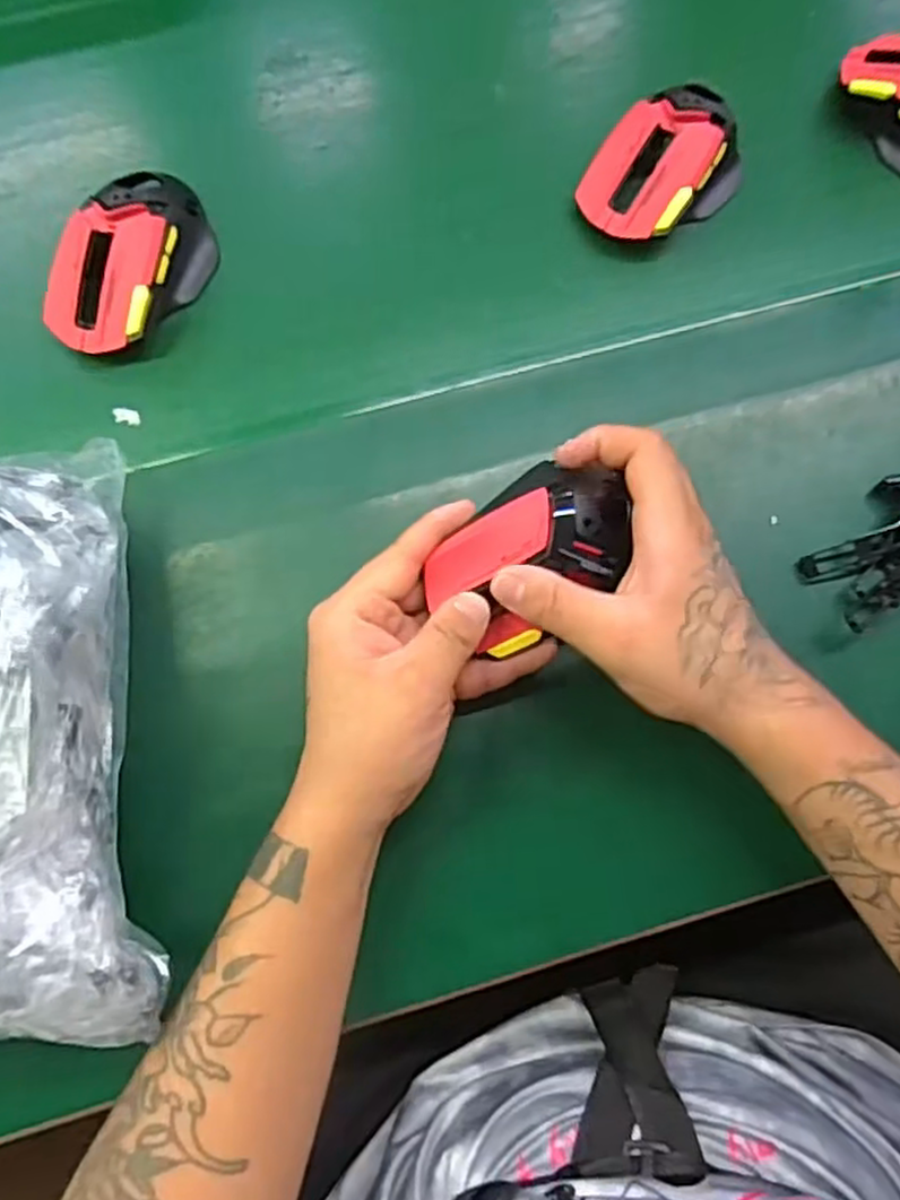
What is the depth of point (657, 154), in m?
0.454
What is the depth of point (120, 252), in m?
0.439
